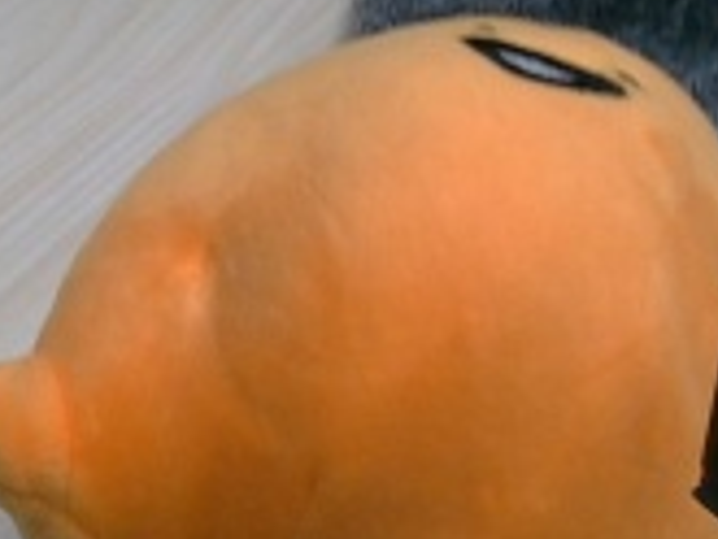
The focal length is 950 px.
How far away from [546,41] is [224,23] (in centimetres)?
22.3

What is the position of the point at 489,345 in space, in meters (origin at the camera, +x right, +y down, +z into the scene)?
(0.013, 0.008, 0.100)

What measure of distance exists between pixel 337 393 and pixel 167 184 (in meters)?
0.04

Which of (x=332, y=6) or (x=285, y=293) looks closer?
(x=285, y=293)

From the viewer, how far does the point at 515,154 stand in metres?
0.13

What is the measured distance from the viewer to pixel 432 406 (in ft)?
0.32

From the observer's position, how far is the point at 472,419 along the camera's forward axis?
0.10 m

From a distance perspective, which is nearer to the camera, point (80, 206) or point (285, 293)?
point (285, 293)

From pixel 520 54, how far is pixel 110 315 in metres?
0.07

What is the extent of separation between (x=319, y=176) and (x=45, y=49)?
9.94 inches

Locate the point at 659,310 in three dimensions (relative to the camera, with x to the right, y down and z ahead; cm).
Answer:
(3.2, 0.5, 10.8)

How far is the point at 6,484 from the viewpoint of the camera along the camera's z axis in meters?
0.10

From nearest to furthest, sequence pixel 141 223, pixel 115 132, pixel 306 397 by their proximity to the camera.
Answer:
pixel 306 397
pixel 141 223
pixel 115 132

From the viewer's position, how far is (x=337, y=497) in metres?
0.10

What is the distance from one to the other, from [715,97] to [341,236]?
0.725ft

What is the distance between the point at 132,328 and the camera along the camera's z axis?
109mm

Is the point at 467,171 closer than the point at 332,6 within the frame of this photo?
Yes

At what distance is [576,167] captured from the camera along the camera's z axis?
124 millimetres

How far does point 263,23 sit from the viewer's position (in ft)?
1.15

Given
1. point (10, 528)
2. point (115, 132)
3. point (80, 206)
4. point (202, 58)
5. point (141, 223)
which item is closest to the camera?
point (141, 223)

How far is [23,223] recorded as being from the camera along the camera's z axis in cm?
27.0

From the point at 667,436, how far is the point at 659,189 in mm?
32

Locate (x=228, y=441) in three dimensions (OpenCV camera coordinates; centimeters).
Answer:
(-1.5, 2.0, 11.0)
